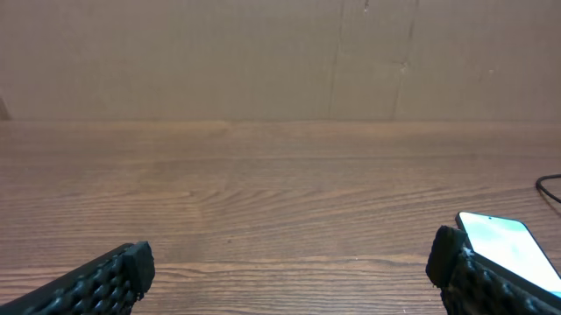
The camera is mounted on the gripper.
### my fingertips and the phone, less than 700 millimetres apart? True or false?
true

